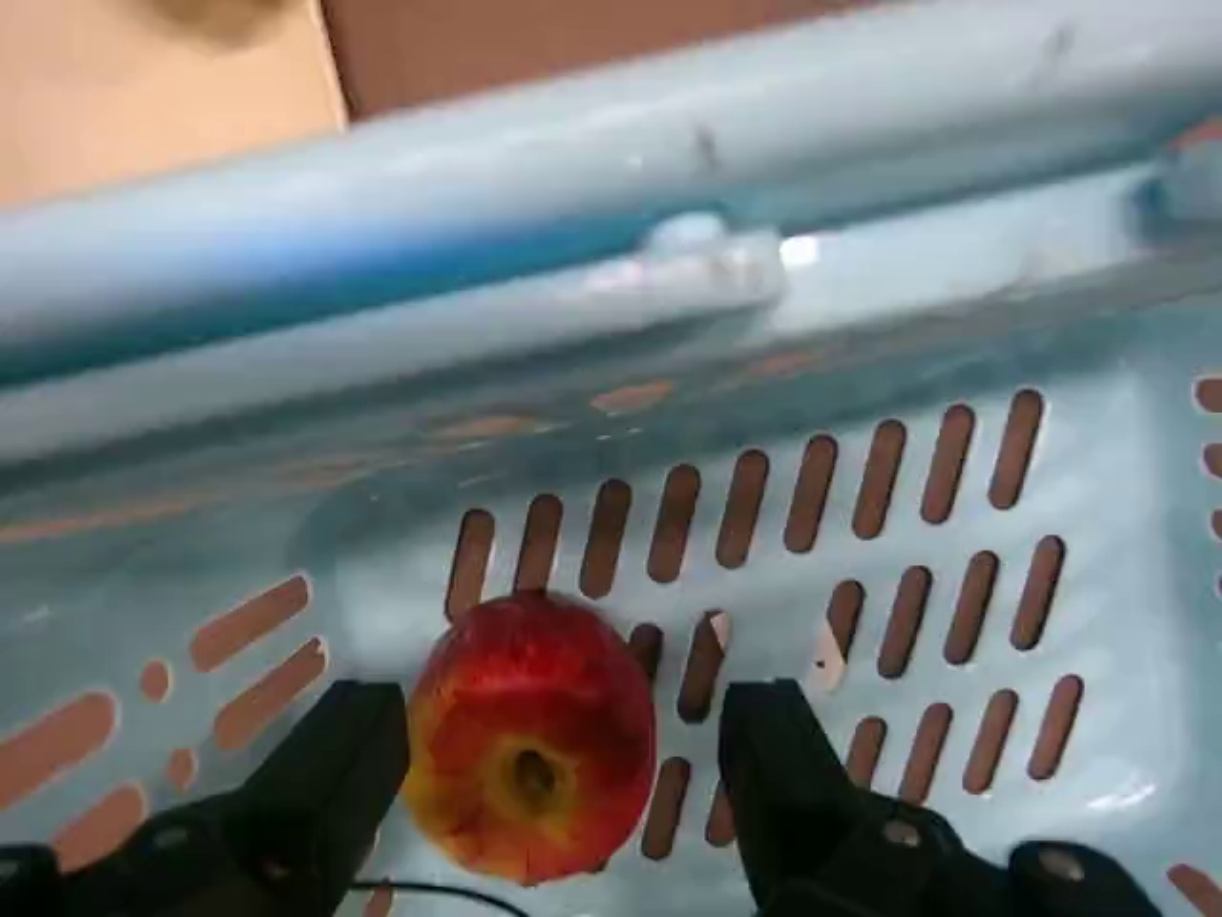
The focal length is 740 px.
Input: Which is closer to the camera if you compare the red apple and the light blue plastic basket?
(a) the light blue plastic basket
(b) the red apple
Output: (a) the light blue plastic basket
